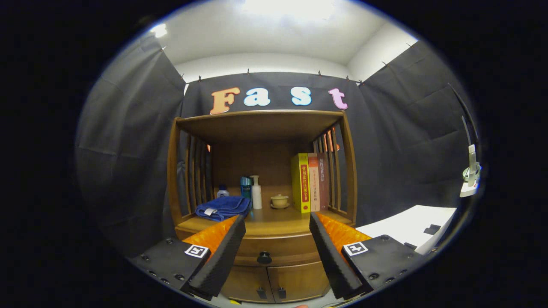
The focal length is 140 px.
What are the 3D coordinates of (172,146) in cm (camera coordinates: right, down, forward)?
(-37.7, -5.2, 39.8)

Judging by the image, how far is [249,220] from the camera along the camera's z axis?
52.9 centimetres

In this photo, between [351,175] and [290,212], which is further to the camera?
[290,212]

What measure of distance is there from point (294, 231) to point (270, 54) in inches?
88.17

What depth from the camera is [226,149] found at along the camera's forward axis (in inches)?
31.49

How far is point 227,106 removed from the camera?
112.7 centimetres

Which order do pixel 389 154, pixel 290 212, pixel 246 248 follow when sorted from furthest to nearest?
pixel 389 154, pixel 290 212, pixel 246 248

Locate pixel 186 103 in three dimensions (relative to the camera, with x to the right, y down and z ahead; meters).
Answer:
(-0.941, -0.663, 1.113)

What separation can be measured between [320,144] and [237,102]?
0.870 meters

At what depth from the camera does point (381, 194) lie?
40.84 inches

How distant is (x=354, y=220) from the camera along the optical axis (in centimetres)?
38.9

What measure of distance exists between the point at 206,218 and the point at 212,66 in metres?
2.004

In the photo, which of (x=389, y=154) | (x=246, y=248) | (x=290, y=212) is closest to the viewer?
(x=246, y=248)

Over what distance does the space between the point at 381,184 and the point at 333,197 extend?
90.5 cm

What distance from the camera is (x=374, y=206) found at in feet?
3.327

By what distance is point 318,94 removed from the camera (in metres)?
1.164

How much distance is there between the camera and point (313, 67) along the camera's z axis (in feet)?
4.679

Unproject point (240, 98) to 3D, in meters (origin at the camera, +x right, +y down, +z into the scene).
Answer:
(-0.340, -0.634, 1.127)

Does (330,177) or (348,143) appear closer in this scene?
(348,143)

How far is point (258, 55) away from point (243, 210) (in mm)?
2117

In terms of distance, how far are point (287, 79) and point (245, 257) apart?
1.554 metres

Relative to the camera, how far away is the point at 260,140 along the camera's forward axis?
29.80 inches

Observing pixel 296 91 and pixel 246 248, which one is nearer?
pixel 246 248
